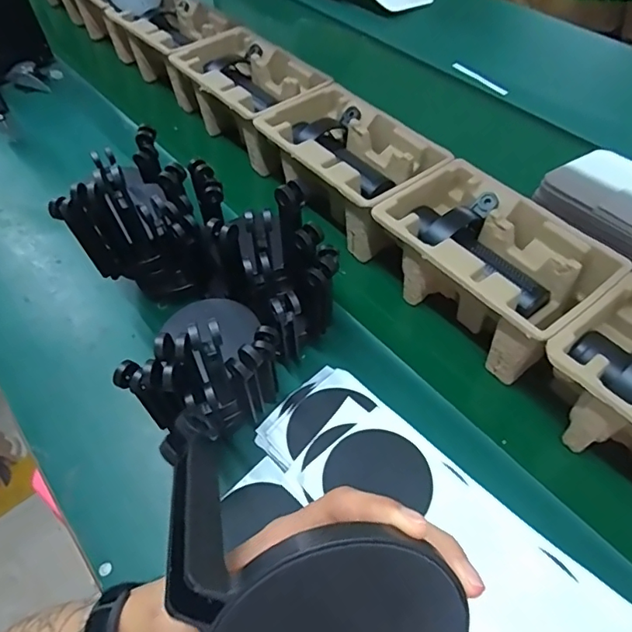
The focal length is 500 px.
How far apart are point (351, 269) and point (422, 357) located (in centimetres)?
14.5

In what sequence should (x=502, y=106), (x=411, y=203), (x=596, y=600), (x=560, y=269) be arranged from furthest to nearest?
(x=502, y=106), (x=411, y=203), (x=560, y=269), (x=596, y=600)

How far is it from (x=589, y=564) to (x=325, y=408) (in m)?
0.261

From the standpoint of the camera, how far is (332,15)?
46.74 inches

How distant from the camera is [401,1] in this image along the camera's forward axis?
1119 millimetres

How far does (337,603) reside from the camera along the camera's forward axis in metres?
0.185

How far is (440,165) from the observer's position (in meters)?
0.584

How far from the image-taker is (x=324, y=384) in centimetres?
50.8

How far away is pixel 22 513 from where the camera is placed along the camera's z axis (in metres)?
1.171

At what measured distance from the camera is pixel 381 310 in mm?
632

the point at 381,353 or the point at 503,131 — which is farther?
the point at 503,131

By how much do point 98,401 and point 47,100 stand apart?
2.195 feet

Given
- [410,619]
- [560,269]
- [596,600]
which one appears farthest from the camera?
[560,269]

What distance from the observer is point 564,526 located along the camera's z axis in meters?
0.438

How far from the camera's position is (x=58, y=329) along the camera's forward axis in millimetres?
583

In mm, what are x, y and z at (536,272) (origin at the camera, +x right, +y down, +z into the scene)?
(229, -46, 522)

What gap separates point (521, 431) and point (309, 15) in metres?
1.205

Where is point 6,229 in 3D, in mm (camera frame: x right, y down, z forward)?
(-425, -119, 689)

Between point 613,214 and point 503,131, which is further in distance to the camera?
point 503,131

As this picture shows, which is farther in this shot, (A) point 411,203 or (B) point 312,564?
(A) point 411,203

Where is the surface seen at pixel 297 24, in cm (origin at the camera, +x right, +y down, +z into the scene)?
(-5.0, -79.8, 137.4)

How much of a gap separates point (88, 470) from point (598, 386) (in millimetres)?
458

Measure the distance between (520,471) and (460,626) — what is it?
30.2 centimetres
